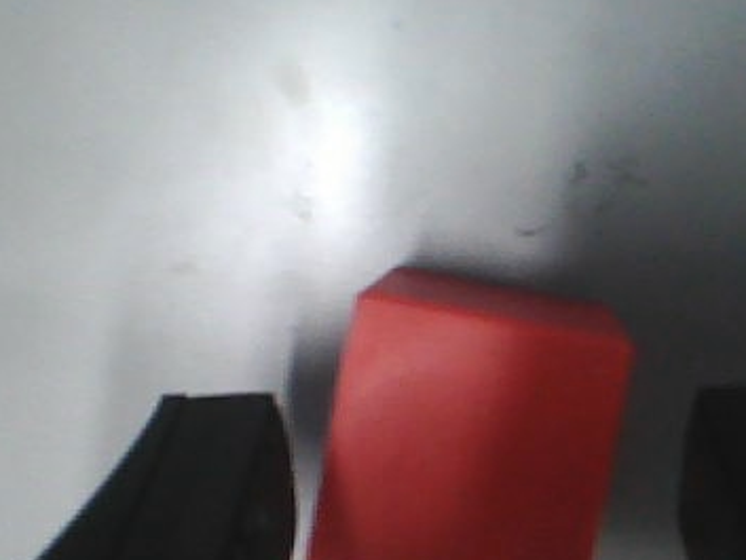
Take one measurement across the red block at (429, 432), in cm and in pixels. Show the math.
Actual span ≈ 3.4 cm
Edge pixels: (330, 412), (611, 469)
Span in the image = √((611 − 330)² + (469 − 412)²) = 287 px
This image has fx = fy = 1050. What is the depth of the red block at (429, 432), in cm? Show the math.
Depth = focal length × actual span / span in the image = 1050 × 3.4 / 287 = 12.4 cm
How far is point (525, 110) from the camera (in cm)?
15.9
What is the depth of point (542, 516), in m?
0.122
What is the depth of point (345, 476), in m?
0.124
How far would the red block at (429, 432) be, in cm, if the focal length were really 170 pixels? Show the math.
Depth = focal length × actual span / span in the image = 170 × 3.4 / 287 = 2.0 cm
